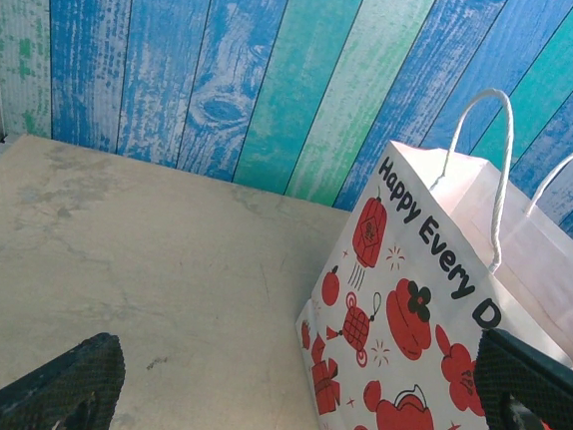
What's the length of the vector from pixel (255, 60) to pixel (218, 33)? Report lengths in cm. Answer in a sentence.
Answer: I get 6.1 cm.
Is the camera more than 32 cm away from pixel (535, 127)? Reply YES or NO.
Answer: YES
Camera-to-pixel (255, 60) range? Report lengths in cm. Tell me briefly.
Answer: Approximately 56.0 cm.
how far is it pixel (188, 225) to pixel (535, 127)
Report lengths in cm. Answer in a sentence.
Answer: The distance is about 59.3 cm.
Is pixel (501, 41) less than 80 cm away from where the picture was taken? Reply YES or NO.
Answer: YES
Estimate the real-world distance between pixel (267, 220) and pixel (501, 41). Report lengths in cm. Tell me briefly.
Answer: Approximately 43.7 cm.
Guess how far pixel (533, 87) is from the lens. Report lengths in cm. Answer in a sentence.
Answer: The depth is 60.3 cm.
